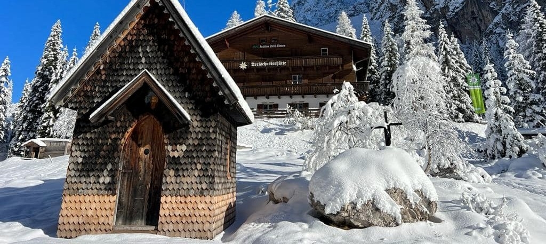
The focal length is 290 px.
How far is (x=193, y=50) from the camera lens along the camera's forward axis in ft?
24.8

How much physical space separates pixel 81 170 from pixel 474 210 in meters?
9.53

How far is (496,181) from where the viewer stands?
42.2 ft

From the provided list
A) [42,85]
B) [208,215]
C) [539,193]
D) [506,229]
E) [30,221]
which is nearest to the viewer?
[506,229]

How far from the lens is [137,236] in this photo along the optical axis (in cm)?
686

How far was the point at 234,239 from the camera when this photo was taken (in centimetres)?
676

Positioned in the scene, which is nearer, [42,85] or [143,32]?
[143,32]

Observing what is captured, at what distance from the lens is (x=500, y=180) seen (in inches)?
510

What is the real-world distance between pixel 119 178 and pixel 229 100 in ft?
11.3

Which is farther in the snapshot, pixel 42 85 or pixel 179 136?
pixel 42 85

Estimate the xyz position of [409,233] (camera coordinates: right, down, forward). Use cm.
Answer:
(274, 223, 590)

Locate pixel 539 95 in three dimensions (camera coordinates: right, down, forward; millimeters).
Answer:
(26680, -2665, 29312)

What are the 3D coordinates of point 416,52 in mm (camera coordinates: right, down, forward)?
(11368, -5504, 23281)

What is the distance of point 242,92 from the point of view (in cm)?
3228

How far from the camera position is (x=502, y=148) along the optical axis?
18938 mm

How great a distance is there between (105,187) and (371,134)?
8.14 metres

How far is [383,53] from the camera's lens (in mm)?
42781

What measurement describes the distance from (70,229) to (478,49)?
68.6 meters

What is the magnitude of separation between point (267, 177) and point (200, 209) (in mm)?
7869

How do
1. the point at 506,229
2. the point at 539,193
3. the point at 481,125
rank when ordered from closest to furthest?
the point at 506,229
the point at 539,193
the point at 481,125

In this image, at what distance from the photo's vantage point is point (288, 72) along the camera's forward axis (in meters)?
33.4

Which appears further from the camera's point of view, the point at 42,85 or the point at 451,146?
the point at 42,85

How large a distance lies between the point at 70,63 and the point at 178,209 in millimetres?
39491
